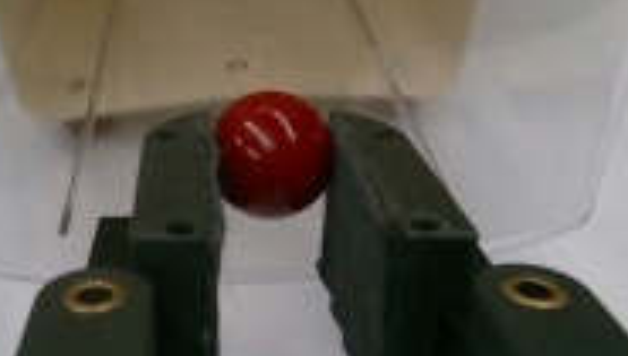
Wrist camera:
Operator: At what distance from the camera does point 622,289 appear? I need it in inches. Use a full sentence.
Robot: Point 622,289 lies at roughly 7.7 inches from the camera.
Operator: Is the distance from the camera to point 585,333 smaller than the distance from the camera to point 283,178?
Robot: yes
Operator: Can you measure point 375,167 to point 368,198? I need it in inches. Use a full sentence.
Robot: The distance separating point 375,167 and point 368,198 is roughly 0.2 inches.
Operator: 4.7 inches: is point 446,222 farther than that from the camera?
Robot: no
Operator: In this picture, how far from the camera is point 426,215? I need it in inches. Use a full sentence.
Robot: Point 426,215 is at a depth of 3.1 inches.
